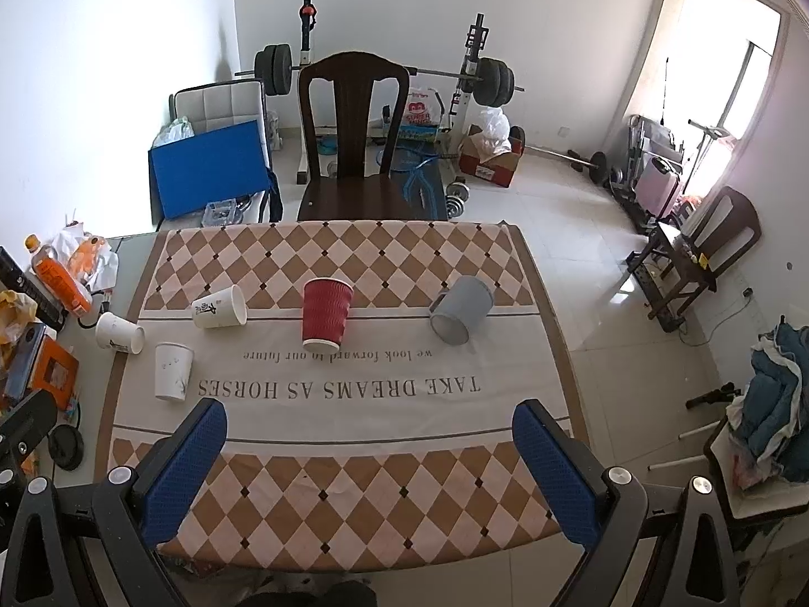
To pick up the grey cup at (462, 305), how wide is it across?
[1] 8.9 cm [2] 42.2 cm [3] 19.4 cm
1
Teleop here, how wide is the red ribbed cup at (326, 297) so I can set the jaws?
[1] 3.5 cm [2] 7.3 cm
2
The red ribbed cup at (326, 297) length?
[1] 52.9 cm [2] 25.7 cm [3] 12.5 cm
3
